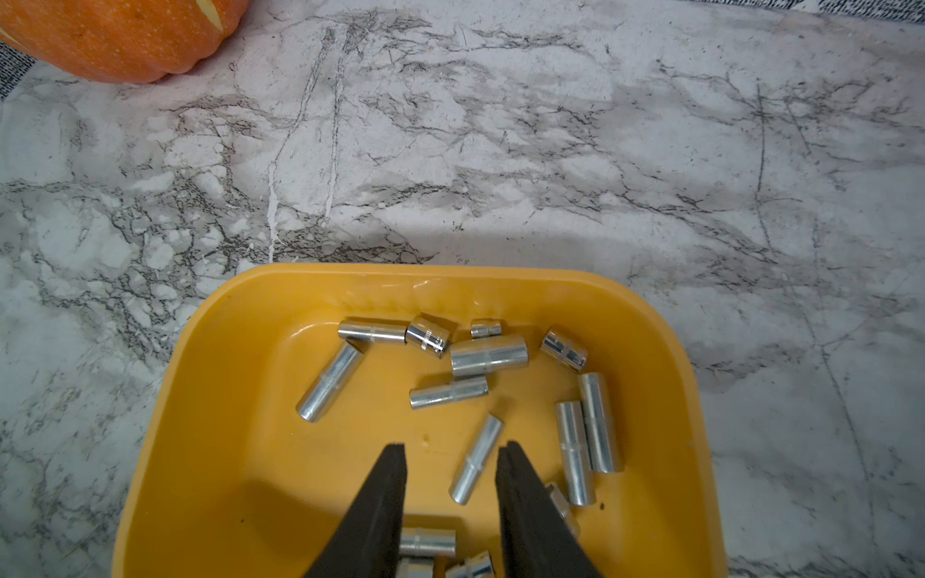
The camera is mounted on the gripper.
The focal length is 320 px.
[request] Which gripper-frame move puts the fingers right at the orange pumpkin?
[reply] Left: 11.0 inches, up: 5.3 inches and forward: 9.8 inches
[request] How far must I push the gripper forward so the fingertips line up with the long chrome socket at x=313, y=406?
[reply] 3.2 inches
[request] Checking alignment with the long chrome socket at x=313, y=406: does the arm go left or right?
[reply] Left
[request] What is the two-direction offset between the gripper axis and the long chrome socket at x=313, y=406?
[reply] Left: 3.4 inches and down: 2.5 inches
